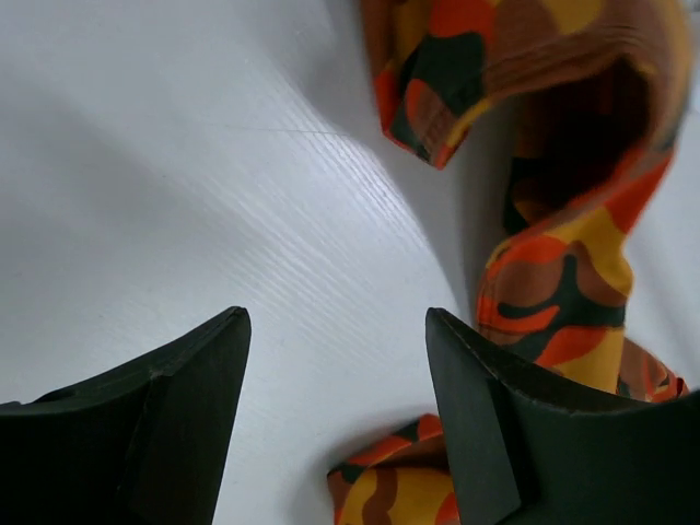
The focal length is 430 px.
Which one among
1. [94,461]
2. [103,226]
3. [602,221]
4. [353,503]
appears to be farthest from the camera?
[353,503]

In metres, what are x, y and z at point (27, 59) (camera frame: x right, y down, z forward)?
(-0.122, -0.079, 0.160)

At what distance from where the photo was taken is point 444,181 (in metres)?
0.248

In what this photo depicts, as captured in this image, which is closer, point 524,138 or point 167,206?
point 167,206

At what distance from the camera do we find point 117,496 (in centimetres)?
6.9

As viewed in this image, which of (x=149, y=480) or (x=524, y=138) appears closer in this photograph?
(x=149, y=480)

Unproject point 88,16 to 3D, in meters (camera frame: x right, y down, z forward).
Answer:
(-0.101, -0.096, 0.162)

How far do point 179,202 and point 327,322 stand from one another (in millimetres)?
103

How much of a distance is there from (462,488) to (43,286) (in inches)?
7.42

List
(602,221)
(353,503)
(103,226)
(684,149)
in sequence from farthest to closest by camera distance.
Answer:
(684,149) → (353,503) → (602,221) → (103,226)

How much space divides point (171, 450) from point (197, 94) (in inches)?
6.02

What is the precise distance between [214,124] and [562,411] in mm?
183

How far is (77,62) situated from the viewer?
0.165m

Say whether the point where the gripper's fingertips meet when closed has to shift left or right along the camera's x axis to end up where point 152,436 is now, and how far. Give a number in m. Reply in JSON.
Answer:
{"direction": "left", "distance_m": 0.031}

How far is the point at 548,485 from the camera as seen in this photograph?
6.2 cm

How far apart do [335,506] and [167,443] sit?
23.0 cm

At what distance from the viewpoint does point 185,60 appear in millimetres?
179

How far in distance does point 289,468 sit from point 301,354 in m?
0.084

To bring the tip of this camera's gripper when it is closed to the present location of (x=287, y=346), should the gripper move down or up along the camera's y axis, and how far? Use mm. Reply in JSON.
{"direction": "down", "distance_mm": 28}

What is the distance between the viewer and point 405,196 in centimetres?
24.1

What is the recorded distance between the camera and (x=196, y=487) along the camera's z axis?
0.325 feet

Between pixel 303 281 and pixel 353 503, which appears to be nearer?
pixel 303 281

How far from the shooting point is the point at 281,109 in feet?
0.657

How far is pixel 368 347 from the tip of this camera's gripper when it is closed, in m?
0.122

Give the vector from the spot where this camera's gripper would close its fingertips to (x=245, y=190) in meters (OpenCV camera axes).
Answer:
(-0.046, -0.054, 0.057)

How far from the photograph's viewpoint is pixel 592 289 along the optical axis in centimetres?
25.3

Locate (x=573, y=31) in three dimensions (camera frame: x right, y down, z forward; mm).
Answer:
(81, -87, 155)
